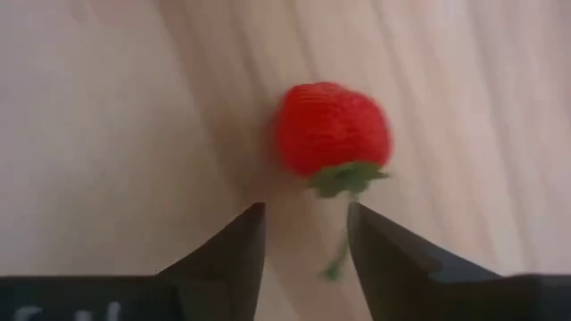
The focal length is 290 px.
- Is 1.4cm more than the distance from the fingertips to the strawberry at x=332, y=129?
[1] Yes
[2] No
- [2] No
